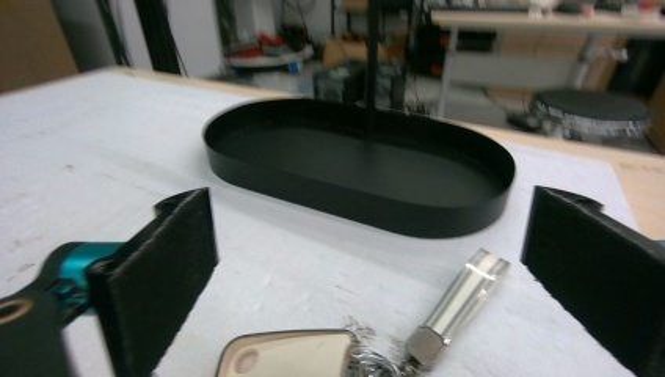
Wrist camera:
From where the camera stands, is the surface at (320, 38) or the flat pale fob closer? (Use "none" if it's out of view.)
flat pale fob
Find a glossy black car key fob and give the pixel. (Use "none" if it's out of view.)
none
